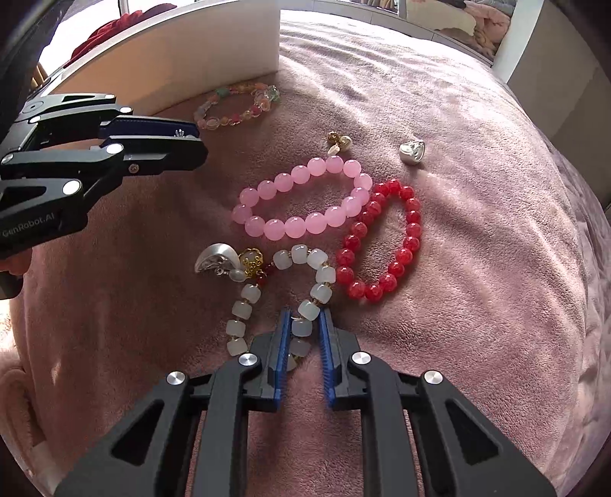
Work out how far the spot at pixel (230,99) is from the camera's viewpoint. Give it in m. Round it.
0.18 m
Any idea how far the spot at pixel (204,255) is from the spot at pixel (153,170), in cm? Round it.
5 cm
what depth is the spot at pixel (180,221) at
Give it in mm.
128 mm
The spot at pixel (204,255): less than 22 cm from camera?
Yes
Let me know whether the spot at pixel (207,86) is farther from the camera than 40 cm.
No
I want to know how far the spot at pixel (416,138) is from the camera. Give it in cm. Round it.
17 cm
